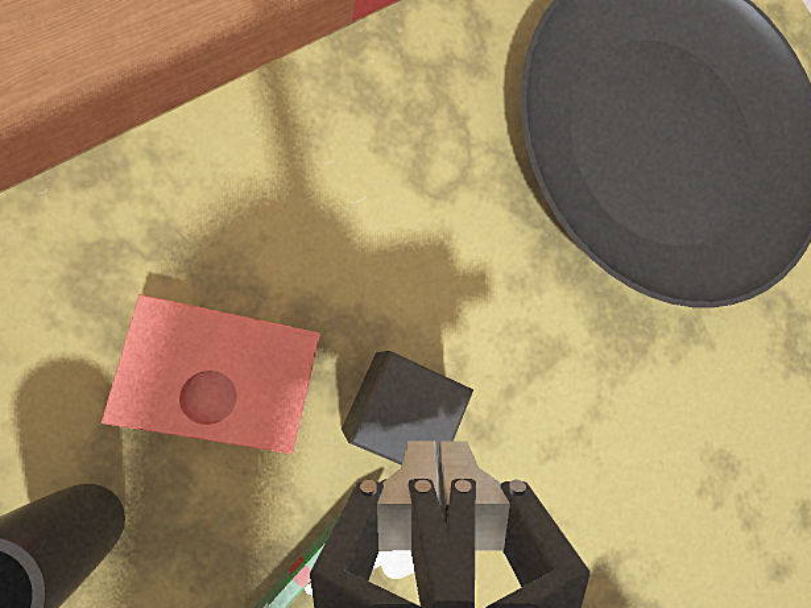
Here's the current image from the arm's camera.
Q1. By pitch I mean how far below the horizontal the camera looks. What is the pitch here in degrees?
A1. Approximately 75 deg.

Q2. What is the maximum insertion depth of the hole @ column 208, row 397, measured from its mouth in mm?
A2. Approximately 9mm.

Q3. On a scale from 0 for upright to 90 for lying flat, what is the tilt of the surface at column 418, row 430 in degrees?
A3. Approximately 90 deg.

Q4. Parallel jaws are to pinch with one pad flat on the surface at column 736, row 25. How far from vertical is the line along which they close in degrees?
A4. Approximately 24 deg.

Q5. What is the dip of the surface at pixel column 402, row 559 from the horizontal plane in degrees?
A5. Approximately 0 deg.

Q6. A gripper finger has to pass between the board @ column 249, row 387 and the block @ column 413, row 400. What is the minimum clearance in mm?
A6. Approximately 19mm.

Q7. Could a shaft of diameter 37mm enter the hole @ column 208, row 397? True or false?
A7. False.

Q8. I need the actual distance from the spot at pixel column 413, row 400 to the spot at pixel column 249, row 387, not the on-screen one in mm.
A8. Approximately 68mm.

